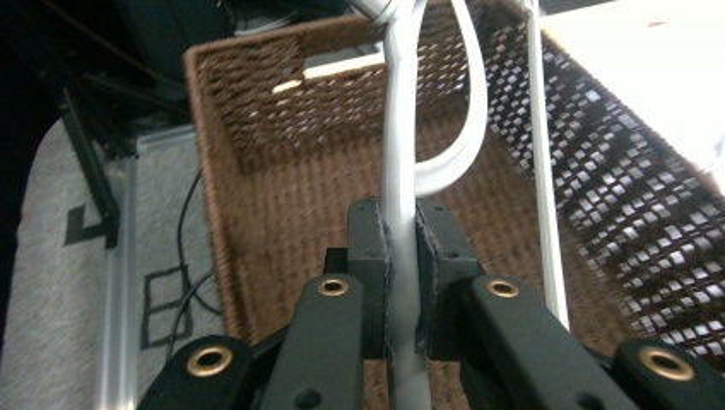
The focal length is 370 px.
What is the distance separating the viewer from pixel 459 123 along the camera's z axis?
38.2 centimetres

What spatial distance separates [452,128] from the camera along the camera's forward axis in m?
0.379

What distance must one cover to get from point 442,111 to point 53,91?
1082 millimetres

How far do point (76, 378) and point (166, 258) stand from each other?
0.330 m

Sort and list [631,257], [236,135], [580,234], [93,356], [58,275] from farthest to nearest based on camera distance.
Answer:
[58,275] > [93,356] > [236,135] > [580,234] > [631,257]

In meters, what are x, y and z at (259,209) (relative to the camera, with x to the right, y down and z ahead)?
(-0.092, 0.003, 0.329)

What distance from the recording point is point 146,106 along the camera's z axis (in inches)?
46.16

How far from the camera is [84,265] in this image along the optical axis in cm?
101.7

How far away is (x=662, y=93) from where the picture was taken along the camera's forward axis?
42.2 centimetres

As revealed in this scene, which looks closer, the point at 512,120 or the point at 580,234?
the point at 580,234

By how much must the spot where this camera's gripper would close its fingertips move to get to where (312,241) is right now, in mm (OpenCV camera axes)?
(-52, 23, 200)

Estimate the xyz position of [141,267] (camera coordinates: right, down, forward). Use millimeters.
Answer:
(-606, 170, 1010)

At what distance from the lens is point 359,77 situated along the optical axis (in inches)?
13.48

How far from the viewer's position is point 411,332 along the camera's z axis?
8.9 cm

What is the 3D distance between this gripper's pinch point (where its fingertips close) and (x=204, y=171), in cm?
13.5

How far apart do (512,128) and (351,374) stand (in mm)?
342

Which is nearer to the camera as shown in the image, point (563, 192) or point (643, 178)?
point (643, 178)

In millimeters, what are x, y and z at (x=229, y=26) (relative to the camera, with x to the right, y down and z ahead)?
(-550, -742, 1529)

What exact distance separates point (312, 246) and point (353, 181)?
73 mm

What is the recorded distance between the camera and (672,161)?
0.709ft

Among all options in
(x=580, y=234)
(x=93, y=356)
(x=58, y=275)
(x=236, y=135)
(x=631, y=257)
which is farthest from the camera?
(x=58, y=275)

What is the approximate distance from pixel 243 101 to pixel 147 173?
1.039 meters

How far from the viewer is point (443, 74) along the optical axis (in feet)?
1.228

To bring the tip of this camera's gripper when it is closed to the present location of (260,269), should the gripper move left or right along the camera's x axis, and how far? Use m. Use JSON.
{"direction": "left", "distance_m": 0.089}

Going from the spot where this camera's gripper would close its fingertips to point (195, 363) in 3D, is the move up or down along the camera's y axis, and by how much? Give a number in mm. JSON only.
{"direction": "down", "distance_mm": 17}

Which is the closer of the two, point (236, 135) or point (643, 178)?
point (643, 178)

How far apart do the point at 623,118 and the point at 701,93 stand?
0.951ft
